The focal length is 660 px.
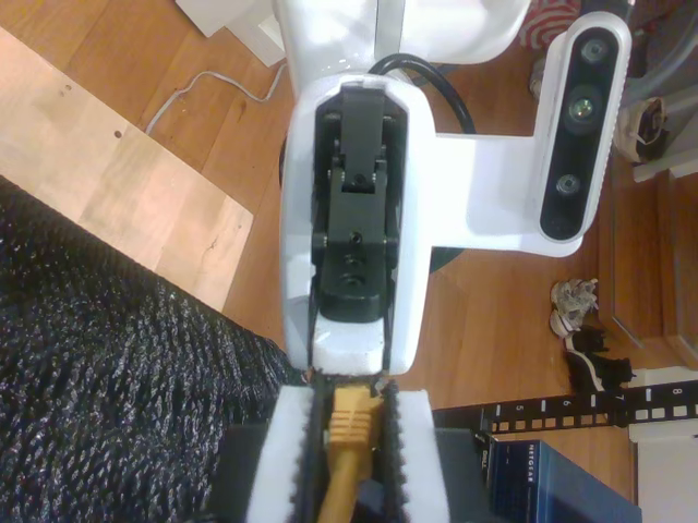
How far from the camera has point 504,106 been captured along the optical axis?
3.02m

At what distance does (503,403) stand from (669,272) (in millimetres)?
2773

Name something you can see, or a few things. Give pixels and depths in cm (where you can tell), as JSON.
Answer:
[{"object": "numbered panel", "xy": [590, 411], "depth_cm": 55.2}, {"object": "yellow boot", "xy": [353, 420]}]

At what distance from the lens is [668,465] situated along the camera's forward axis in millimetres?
3041

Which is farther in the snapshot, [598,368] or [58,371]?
[598,368]

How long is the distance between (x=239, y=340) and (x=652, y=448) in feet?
9.92

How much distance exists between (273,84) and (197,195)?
1441mm

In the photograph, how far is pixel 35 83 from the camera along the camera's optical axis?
65.0 centimetres

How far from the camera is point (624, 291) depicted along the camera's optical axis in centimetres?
297.1

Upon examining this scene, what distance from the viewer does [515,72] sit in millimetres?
3172

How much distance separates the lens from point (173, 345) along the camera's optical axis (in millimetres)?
571

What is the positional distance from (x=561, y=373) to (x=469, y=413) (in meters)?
2.44

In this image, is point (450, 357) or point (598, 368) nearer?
point (450, 357)

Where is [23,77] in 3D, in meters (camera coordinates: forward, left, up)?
(0.642, 0.320, 0.174)

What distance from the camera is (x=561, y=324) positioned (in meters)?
2.94

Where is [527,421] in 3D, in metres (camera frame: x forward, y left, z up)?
(0.590, -0.150, -0.143)

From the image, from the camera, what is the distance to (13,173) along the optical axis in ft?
2.00

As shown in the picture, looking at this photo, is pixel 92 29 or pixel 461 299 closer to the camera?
pixel 92 29
